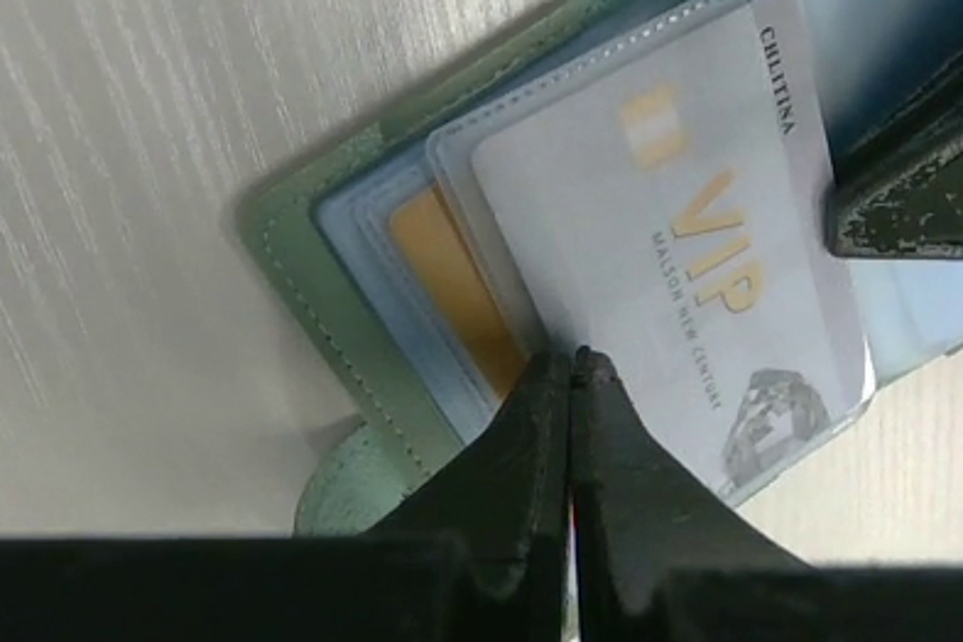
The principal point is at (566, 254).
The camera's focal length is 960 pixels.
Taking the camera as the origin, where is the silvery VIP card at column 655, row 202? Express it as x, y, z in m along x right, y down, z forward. [0.014, -0.008, 0.146]
